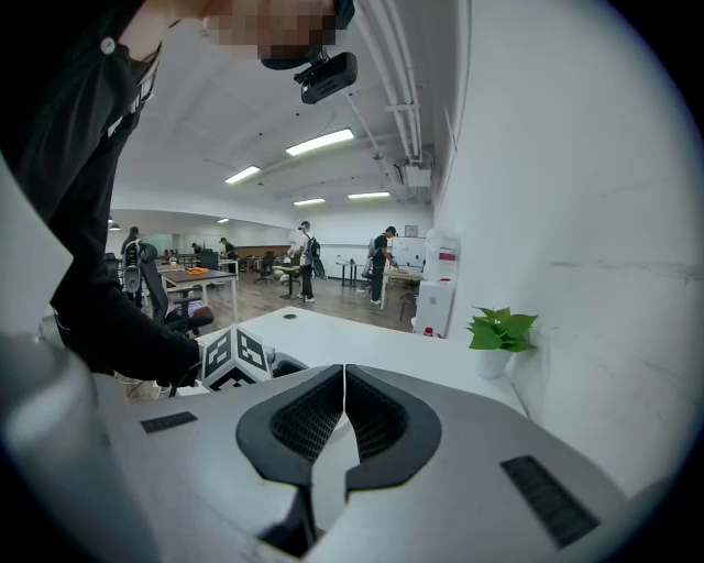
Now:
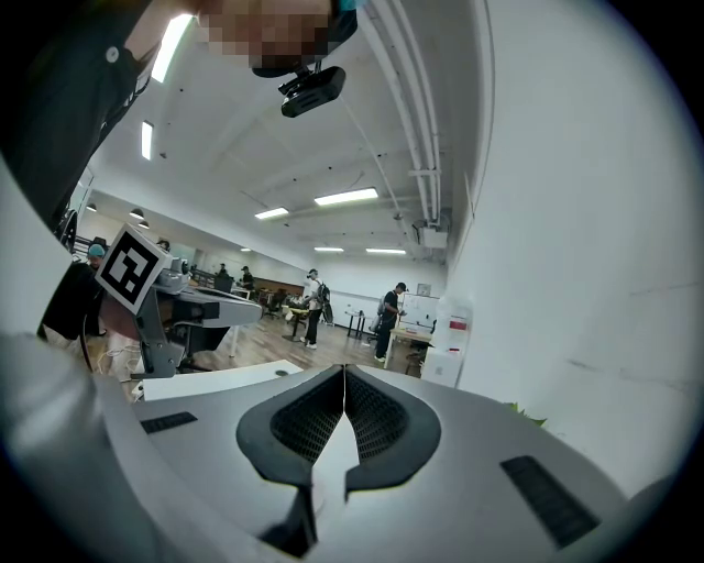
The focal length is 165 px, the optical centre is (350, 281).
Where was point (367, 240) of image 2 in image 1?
[348, 186]
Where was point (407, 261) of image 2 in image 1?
[392, 203]
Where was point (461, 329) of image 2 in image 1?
[450, 260]
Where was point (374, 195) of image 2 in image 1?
[350, 136]
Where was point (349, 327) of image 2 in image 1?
[342, 277]
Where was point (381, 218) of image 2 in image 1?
[360, 160]
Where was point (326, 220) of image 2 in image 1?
[301, 171]
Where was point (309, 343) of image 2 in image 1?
[307, 298]
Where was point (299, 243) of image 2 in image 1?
[277, 201]
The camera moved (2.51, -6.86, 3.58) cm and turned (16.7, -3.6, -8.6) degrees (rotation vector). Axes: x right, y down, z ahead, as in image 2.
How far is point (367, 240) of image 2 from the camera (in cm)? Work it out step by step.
In image 1: (348, 186)
Lens distortion: too large to triangulate
Depth ≈ 548.2 cm
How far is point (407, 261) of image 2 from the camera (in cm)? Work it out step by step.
In image 1: (392, 203)
Lens distortion: small
Without the rotation = (392, 203) rotated by (-16.7, 3.6, 8.6) degrees = (406, 262)
Disparity in x = 406 - 407 = -1 px, too small to triangulate
Depth ≈ 541.8 cm
